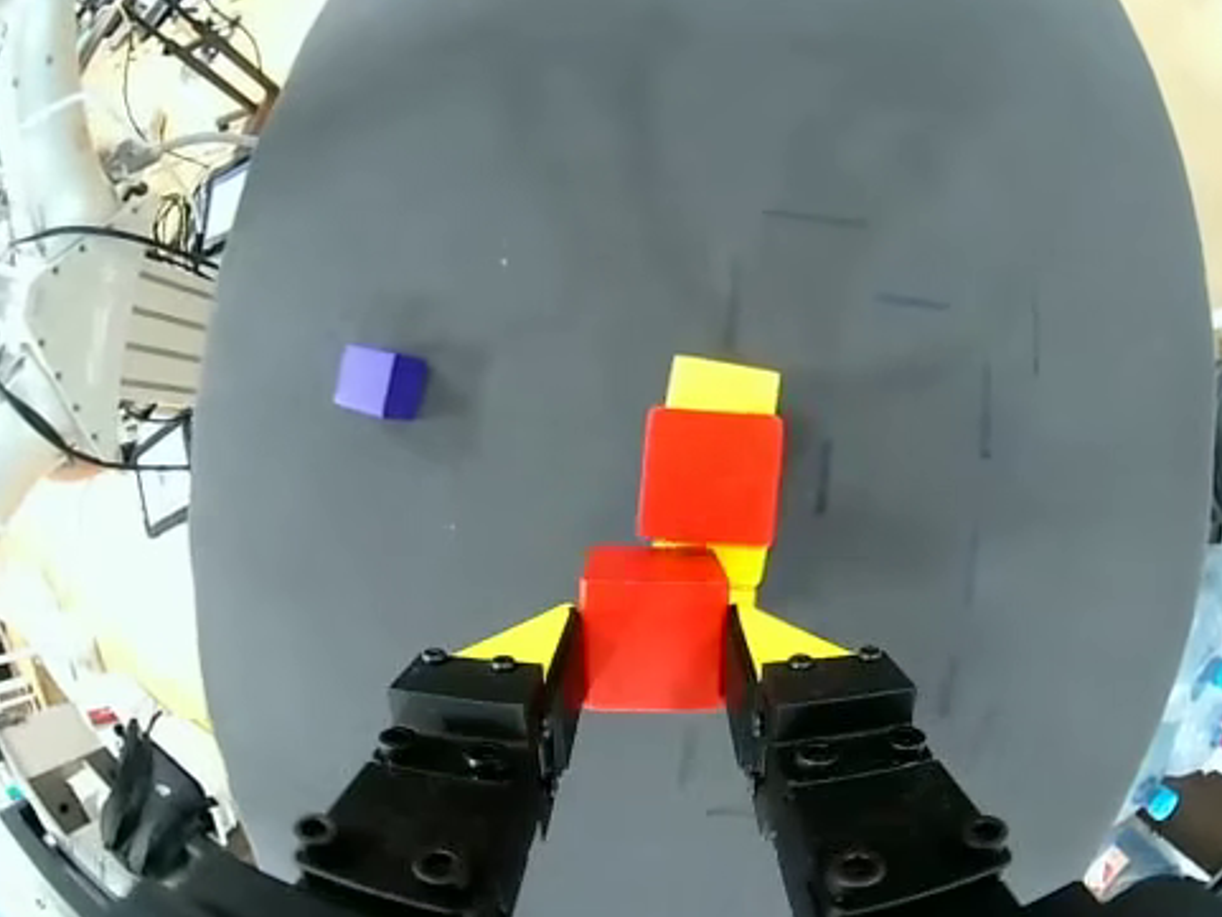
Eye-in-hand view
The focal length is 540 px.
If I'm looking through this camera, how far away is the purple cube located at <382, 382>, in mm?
Somewhere near 211 mm.
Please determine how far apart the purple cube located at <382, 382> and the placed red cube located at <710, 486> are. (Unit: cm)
Best guess: 17 cm.
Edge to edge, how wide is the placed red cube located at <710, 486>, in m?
0.03 m or so.
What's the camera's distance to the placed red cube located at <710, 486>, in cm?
Looks like 12 cm.
